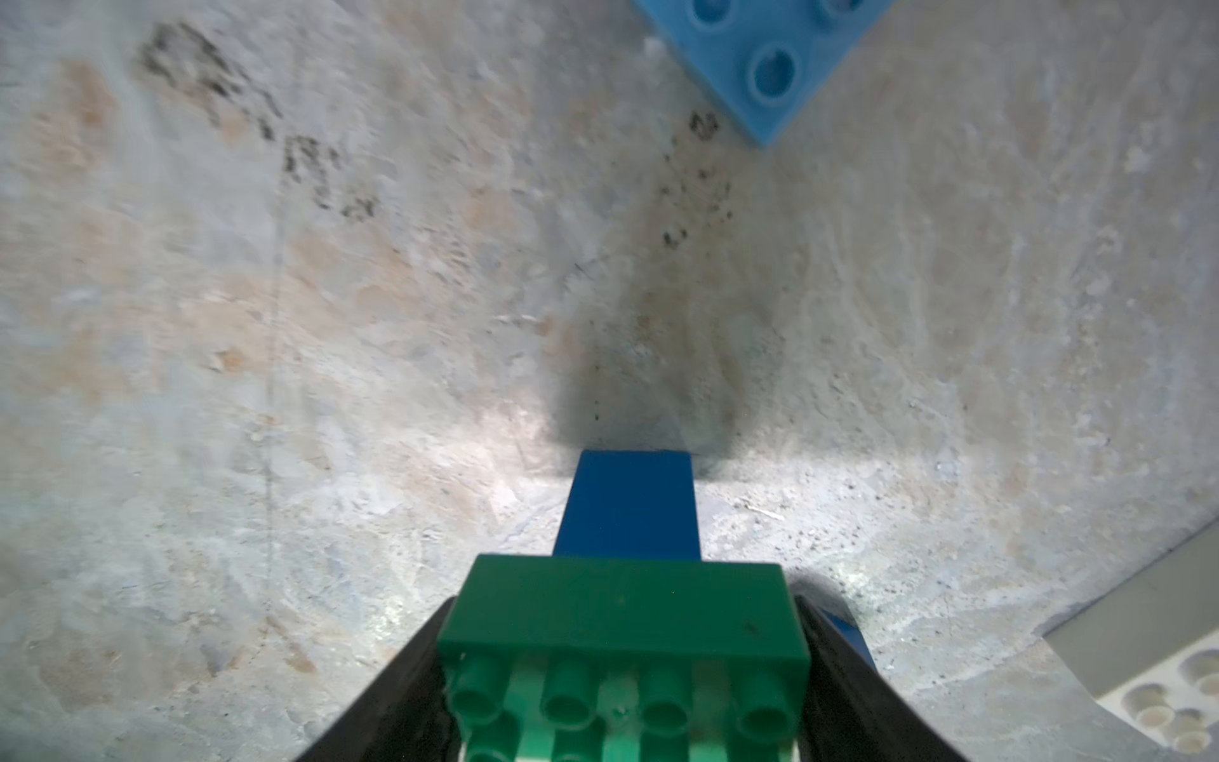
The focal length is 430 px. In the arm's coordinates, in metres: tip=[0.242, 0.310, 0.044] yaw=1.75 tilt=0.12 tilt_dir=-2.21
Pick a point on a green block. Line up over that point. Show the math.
Green block: at (626, 573)
Spot straight below the gripper: (623, 620)
Gap right in the image ≈ 0.001 m
Gap up in the image ≈ 0.023 m
Image right, in the arm's axes = (cos(yaw), sin(yaw)) = (cos(1.75), sin(1.75)) = (-0.178, 0.984)
Image up, in the arm's axes = (-sin(yaw), cos(yaw)) = (-0.984, -0.178)
Move = gap right * image right + gap up * image up = 0.001 * (-0.178, 0.984) + 0.023 * (-0.984, -0.178) = (-0.023, -0.003) m
Target = tip + move = (0.242, 0.310) + (-0.023, -0.003) = (0.219, 0.307) m
Length of the move = sqrt((-0.023)^2 + (-0.003)^2) = 0.023 m
Lined up before moving (within 0.02 m)? 0.023 >= 0.02, so no
